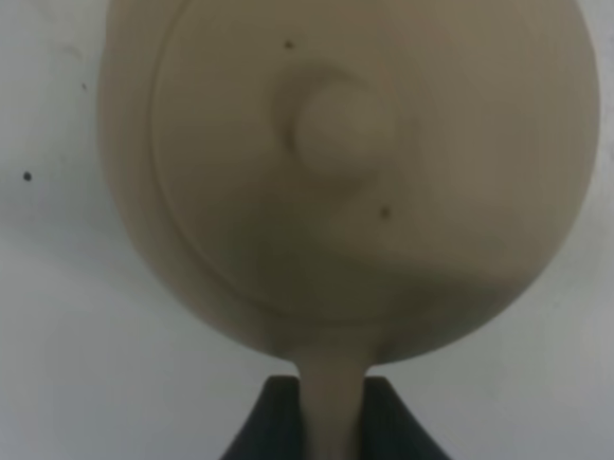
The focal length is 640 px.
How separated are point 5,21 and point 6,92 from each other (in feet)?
0.058

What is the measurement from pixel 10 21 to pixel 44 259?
0.064 meters

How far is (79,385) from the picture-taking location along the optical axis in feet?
0.649

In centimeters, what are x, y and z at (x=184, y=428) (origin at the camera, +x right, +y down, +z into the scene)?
(-3.8, 6.1, 19.9)

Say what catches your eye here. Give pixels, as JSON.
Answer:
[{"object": "brown teapot", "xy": [341, 138]}]

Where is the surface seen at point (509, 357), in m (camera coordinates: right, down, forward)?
(0.056, 0.035, 0.180)

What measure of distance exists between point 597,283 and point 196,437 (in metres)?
0.124

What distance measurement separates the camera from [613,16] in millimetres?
144

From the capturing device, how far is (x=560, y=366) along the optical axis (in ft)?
0.585

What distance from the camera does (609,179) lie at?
0.516ft

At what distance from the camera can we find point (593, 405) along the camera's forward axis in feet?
0.593

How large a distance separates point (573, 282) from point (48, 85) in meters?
0.144

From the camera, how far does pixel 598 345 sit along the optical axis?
0.572 ft

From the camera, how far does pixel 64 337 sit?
0.192 meters

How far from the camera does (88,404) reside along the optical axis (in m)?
0.200
